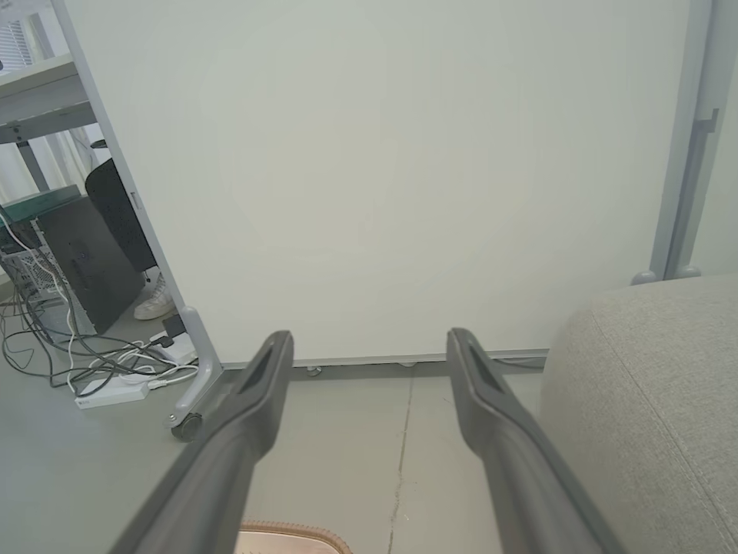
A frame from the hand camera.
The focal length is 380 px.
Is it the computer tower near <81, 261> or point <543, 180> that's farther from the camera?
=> The computer tower near <81, 261> is the more distant one.
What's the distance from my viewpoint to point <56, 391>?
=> Roughly 1033 mm.
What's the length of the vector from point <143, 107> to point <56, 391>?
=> It comes to 879 mm.
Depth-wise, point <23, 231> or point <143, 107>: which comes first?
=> Point <143, 107> is closer to the camera.
